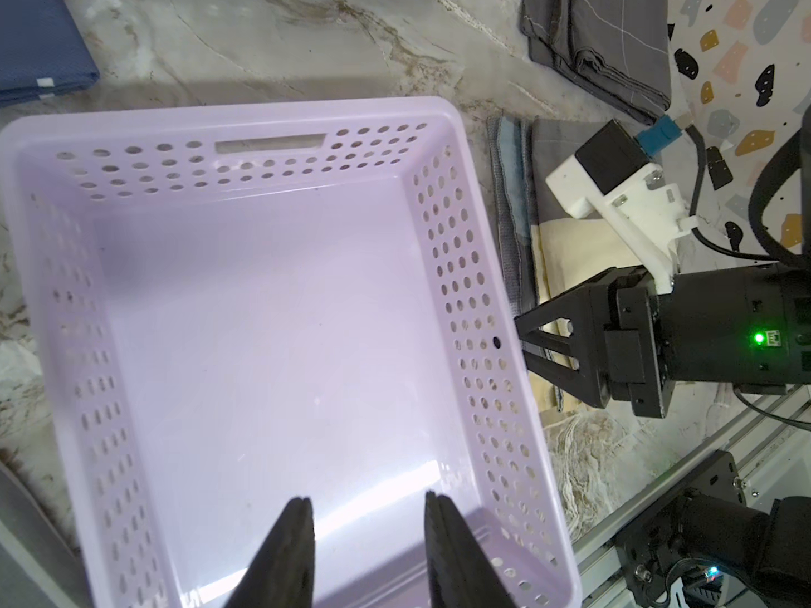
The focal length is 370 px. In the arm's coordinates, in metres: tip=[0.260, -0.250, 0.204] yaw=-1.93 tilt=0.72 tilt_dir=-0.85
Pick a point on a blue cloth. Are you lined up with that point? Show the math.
Blue cloth: at (19, 33)
Spot straight below the gripper: (273, 412)
Gap right in the picture ≈ -0.158 m
Gap up in the picture ≈ 0.218 m
Picture right, in the arm's axes = (cos(yaw), sin(yaw)) = (cos(-1.93), sin(-1.93)) = (-0.352, -0.936)
Picture up, in the arm's axes = (-sin(yaw), cos(yaw)) = (0.936, -0.352)
Move = gap right × picture right + gap up × picture up = -0.158 × (-0.352, -0.936) + 0.218 × (0.936, -0.352) = (0.260, 0.071) m
Target = tip + move = (0.260, -0.250) + (0.260, 0.071) = (0.520, -0.179) m
Distance to move = √(0.260² + 0.071²) = 0.270 m
Lined up (within 0.02 m)? 0.270 ≥ 0.02, so no
